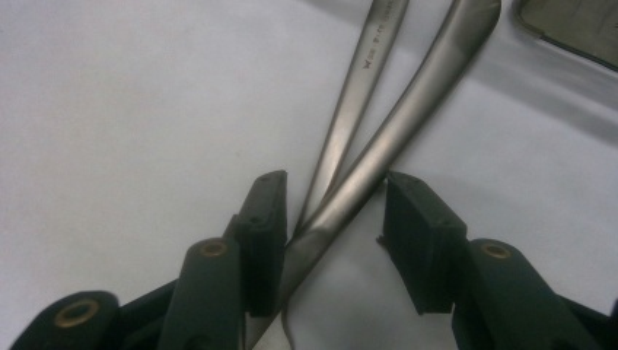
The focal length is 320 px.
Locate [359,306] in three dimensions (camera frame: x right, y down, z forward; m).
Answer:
(0.017, 0.045, 0.107)

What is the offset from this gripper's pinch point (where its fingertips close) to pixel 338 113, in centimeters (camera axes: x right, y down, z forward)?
(0.2, -3.0, 0.5)

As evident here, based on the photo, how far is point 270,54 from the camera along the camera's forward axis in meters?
0.126

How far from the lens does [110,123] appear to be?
0.430 feet

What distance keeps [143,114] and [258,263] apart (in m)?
0.094

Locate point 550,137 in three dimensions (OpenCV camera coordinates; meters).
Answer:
(0.082, -0.013, 0.107)

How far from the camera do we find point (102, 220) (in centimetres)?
12.4

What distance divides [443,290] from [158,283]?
0.329 ft

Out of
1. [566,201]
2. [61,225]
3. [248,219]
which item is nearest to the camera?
[248,219]

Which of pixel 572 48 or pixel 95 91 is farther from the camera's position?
pixel 95 91

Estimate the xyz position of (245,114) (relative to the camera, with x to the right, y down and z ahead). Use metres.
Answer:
(-0.025, -0.024, 0.124)

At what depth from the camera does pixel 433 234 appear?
0.213 ft

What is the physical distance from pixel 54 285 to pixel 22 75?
9.4 cm

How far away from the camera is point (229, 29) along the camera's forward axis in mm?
131

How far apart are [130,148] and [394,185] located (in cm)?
10.5

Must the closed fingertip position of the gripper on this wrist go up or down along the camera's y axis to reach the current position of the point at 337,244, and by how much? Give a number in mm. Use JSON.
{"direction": "down", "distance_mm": 18}

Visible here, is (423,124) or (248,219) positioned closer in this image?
(248,219)

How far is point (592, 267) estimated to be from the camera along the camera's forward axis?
3.90 inches

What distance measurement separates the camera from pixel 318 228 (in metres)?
0.093

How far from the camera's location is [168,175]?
12.4cm

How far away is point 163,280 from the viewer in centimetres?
11.7

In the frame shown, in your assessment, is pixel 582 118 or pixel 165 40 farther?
pixel 165 40

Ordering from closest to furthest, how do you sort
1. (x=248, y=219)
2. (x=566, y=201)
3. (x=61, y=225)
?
(x=248, y=219) → (x=566, y=201) → (x=61, y=225)

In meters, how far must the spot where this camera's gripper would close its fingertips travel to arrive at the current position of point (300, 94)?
0.041

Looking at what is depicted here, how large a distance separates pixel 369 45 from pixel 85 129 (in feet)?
0.398

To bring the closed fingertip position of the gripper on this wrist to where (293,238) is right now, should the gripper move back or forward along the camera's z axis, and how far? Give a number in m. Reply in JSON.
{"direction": "back", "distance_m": 0.021}

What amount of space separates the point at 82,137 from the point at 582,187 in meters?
0.188
